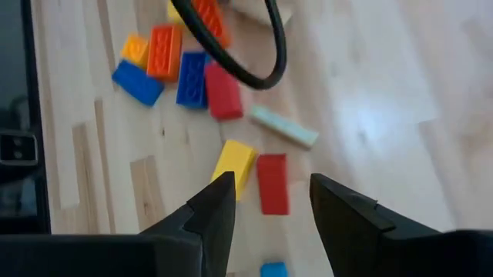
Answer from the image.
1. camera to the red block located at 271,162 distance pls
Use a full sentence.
Measured from the camera, the red block located at 271,162 is 10.1 inches away.
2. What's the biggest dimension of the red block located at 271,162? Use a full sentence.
At full length, the red block located at 271,162 measures close to 2.5 inches.
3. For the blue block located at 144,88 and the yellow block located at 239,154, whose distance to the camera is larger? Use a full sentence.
Out of the blue block located at 144,88 and the yellow block located at 239,154, the one further from the camera is the blue block.
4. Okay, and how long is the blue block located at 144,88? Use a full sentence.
The actual length of the blue block located at 144,88 is close to 2.6 inches.
